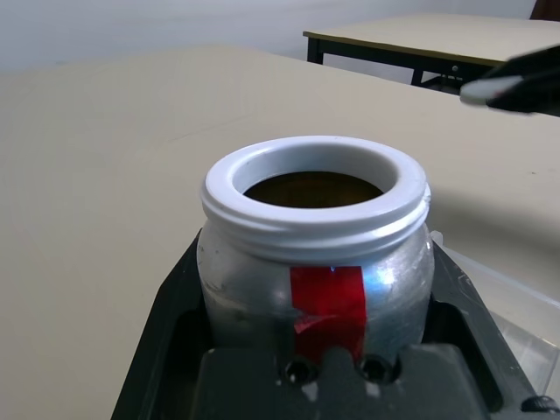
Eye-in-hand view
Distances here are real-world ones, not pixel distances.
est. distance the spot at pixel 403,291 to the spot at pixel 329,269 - 0.017 metres
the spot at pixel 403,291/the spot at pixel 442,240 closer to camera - the spot at pixel 403,291
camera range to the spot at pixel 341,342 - 0.071 metres
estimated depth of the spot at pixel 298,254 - 0.069 metres
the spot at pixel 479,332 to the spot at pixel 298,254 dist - 0.040 metres
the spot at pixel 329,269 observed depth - 0.071 metres
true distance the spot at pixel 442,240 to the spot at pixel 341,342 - 0.256 metres
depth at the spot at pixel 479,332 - 0.070 metres
